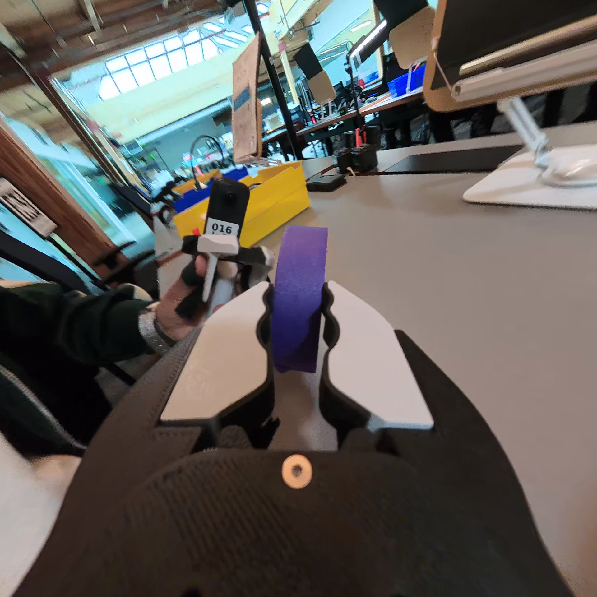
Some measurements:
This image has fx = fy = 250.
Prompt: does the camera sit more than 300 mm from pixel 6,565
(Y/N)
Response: N

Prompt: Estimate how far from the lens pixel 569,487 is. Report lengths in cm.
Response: 12.6 cm

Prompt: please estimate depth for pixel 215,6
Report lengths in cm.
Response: 465.1 cm

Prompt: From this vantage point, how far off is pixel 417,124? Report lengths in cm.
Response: 254.2 cm

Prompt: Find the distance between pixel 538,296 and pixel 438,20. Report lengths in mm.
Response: 364 mm

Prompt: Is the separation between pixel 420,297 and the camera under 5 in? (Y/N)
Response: N

